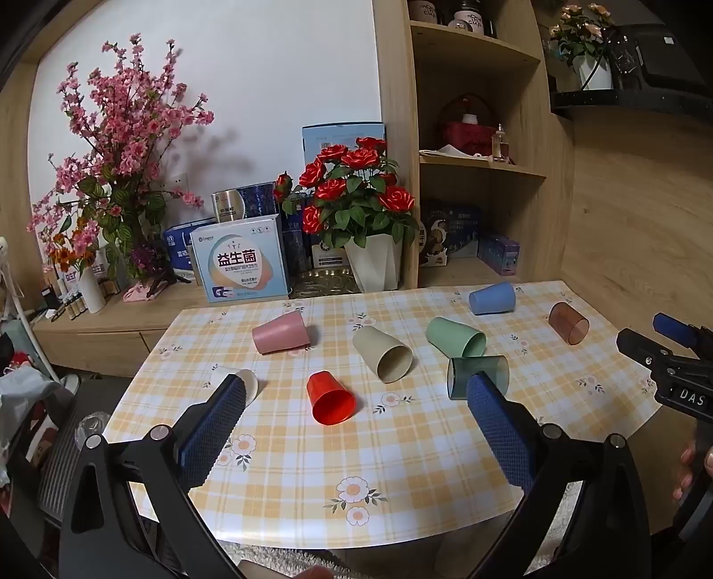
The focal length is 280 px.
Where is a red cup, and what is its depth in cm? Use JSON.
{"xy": [333, 403], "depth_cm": 39.9}
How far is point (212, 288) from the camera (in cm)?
77.4
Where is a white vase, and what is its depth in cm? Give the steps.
Location: (374, 264)
Opposite edges: (351, 268), (400, 259)
Size in pixels = √((400 − 351)² + (268 − 259)²) = 50 px
Actual size ≈ 13.5 cm
Distance from the camera = focal length × actual size ÷ size in pixels = 280 × 13.5 ÷ 50 = 75.6 cm
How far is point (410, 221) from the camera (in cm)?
62.5
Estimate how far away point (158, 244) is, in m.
0.86
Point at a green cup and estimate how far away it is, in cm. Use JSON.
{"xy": [459, 340], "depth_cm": 44.3}
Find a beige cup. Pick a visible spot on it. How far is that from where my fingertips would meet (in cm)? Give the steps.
Where the fingertips would meet: pixel (354, 367), depth ≈ 13.1 cm
Beige cup: pixel (374, 350), depth ≈ 43.7 cm
Ahead = object depth − fingertip depth = 43.7 − 13.1 = 30.6 cm
Right of the fingertips ≈ 3.2 cm
Down from the fingertips ≈ 5.4 cm
Straight-line distance = √(ahead² + right² + down²) = √(30.6² + 3.2² + 5.4²) = 31.2 cm
